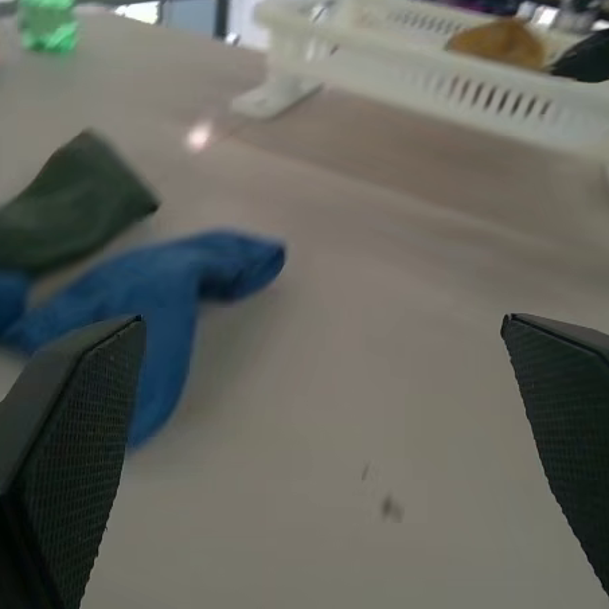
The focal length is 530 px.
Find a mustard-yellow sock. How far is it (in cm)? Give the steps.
Pixel: (496, 43)
Edges: (461, 29), (545, 48)
Size in pixels = sqrt((545 - 461)^2 + (48 - 29)^2) = 86 px
Real size: about 6.5 cm
Depth = focal length * real size / size in pixels = 530 * 6.5 / 86 = 40.1 cm
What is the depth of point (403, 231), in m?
0.352
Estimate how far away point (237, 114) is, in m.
0.485
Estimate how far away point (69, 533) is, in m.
0.068
